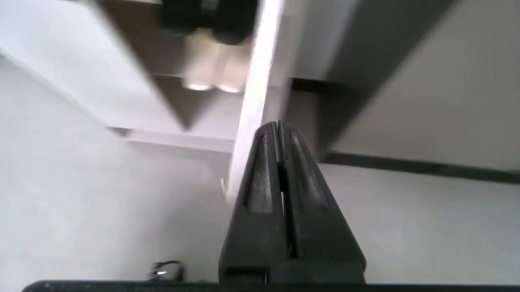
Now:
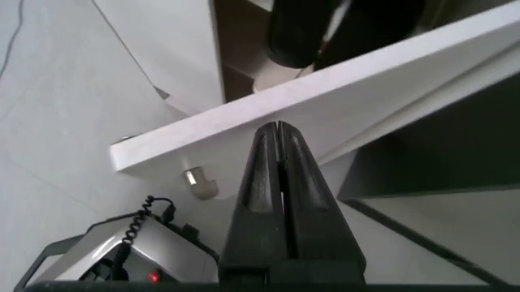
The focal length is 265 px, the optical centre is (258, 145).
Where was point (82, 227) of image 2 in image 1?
hidden
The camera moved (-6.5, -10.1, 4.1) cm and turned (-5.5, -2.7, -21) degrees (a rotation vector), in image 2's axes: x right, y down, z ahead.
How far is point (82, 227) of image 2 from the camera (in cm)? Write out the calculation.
Same point in image 1: hidden, so can't triangulate
Depth by eye ≈ 82.6 cm
